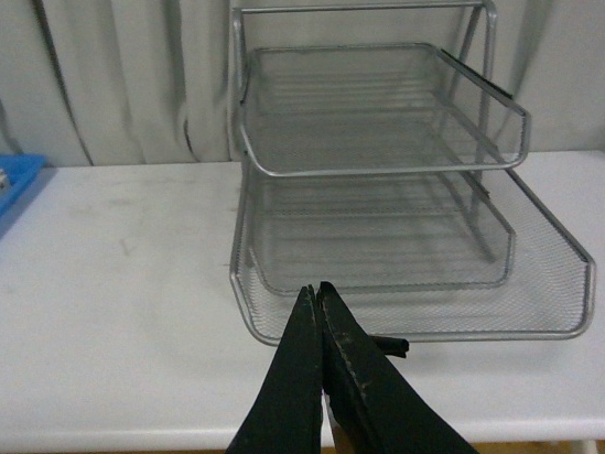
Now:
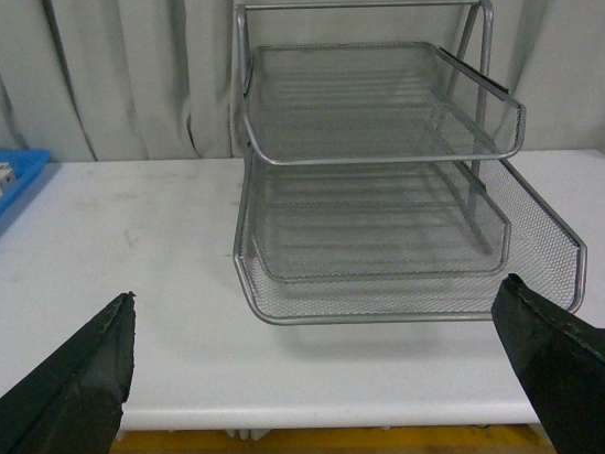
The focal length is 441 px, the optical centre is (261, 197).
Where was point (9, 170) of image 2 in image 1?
[3, 176]
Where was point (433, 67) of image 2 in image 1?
[435, 69]
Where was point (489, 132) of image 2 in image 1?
[493, 137]
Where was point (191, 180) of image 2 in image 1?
[188, 185]
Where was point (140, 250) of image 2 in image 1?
[136, 260]
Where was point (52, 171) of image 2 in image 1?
[47, 176]
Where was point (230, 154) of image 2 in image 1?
[228, 158]
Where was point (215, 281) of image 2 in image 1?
[212, 292]
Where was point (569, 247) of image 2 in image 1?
[576, 262]
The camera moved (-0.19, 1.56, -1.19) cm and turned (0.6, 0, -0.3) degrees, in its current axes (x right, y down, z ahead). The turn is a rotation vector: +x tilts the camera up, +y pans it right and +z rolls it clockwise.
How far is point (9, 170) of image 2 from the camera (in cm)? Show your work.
Match in image 1: (3, 176)
Lens distortion: small
Corrected for the turn = (3, 176) rotated by (-0.6, 0, 0.3) degrees = (3, 179)
Shift in y = 179 - 170 = 9 px, too small to triangulate
Depth: about 66.4 cm
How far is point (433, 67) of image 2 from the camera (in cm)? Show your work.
Match in image 1: (435, 69)
Lens distortion: small
Corrected for the turn = (435, 69) rotated by (-0.6, 0, 0.3) degrees = (435, 75)
Shift in y = 75 - 67 = 8 px, too small to triangulate
Depth: about 70.0 cm
